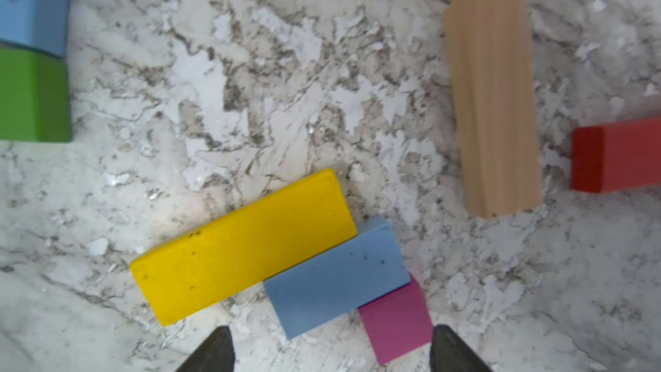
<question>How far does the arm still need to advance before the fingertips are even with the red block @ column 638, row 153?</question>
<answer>5.8 cm forward.</answer>
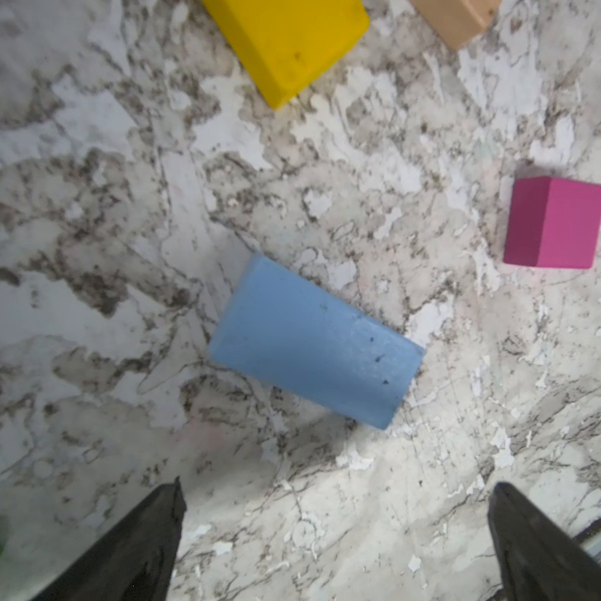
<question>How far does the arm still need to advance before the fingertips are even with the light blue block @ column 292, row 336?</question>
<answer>1.8 cm forward.</answer>
